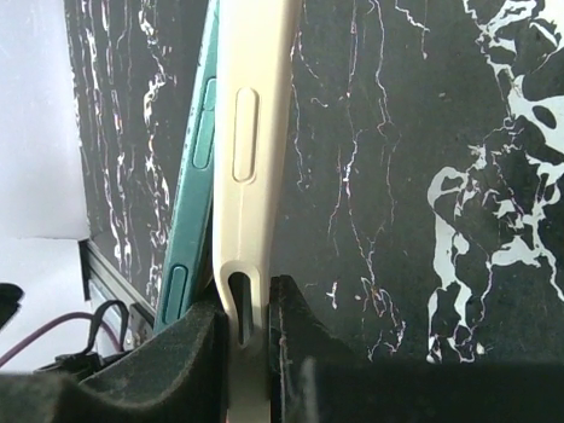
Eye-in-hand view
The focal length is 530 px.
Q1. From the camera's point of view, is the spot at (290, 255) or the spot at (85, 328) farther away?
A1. the spot at (85, 328)

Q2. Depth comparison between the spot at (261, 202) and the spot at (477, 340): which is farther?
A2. the spot at (477, 340)

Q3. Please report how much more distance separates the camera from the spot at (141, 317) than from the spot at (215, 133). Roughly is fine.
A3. 0.48 meters

